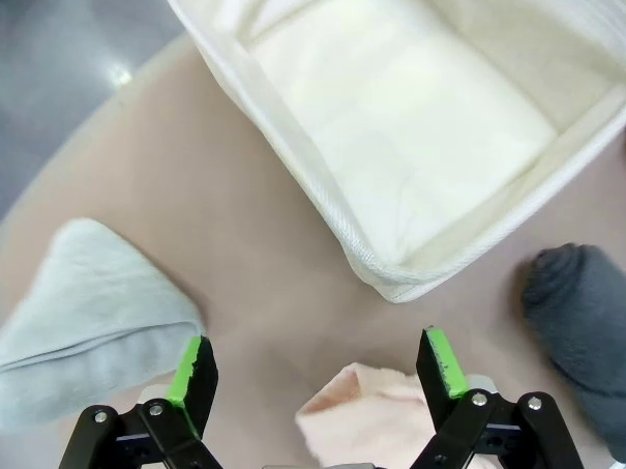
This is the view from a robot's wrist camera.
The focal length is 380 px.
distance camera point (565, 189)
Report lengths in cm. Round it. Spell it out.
twenty-six centimetres
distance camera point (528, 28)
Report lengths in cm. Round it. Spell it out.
twenty-one centimetres
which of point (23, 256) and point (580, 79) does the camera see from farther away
point (23, 256)
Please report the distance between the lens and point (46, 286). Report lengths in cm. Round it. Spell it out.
twenty-one centimetres
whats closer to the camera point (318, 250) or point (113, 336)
point (113, 336)
